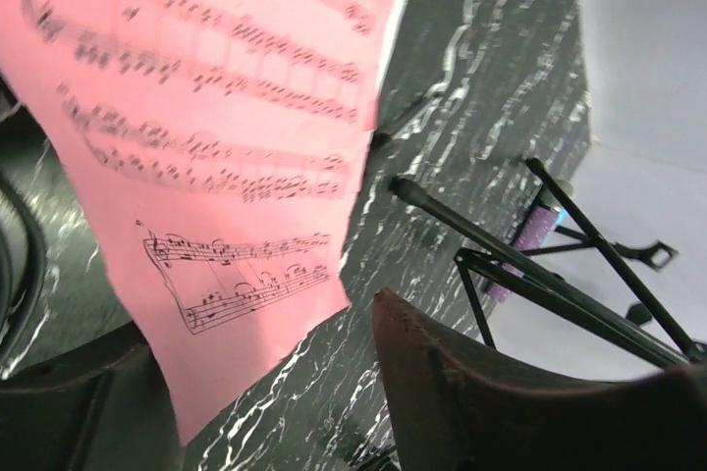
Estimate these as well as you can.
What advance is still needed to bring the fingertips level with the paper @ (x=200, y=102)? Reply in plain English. Looks like 0.082 m.
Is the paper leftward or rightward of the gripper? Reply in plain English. Left.
